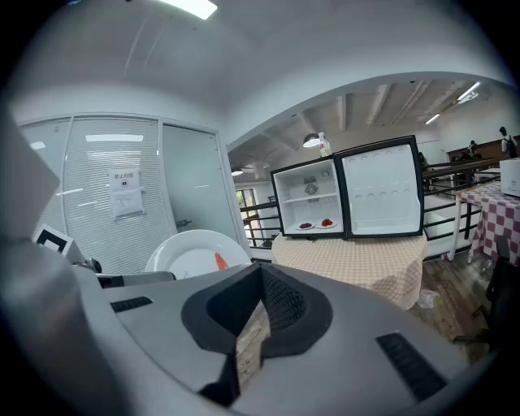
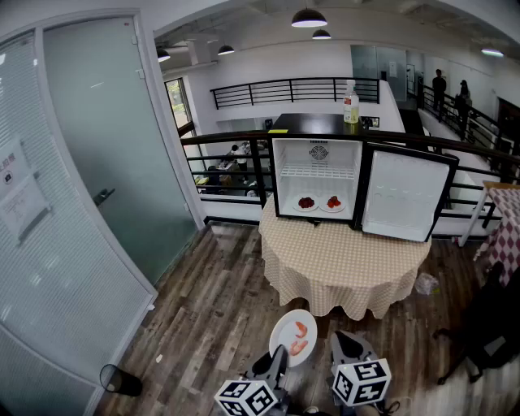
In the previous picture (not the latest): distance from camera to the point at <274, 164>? 5.07 metres.
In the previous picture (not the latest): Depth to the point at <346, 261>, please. 0.44 metres.
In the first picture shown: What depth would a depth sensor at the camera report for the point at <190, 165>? 1.52 metres.
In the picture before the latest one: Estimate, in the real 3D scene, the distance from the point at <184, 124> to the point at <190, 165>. 0.63 metres.
